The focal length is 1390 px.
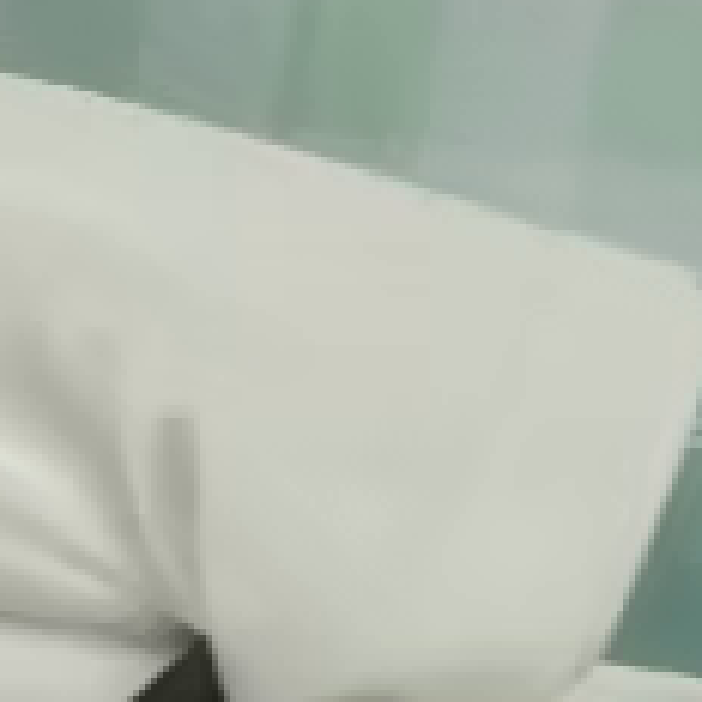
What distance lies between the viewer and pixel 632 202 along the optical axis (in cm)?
35.9

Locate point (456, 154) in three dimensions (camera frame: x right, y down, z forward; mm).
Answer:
(27, -51, 365)

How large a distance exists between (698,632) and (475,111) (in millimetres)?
144

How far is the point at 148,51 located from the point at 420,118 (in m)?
0.076

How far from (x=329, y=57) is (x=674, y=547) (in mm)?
155

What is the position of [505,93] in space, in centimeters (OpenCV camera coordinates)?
(3.9, -6.6, 36.3)

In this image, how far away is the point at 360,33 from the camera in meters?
0.368

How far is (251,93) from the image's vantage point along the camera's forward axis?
37.2cm

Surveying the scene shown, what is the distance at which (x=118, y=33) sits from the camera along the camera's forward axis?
37.6 centimetres

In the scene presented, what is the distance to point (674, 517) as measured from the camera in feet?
1.170

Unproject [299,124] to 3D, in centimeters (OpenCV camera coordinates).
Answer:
(-1.4, -6.0, 37.0)

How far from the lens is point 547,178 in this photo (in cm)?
36.2

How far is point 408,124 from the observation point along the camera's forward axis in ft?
1.202

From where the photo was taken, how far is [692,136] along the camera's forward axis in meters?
0.357

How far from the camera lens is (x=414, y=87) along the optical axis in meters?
0.366

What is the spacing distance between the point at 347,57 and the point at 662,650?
17.3cm
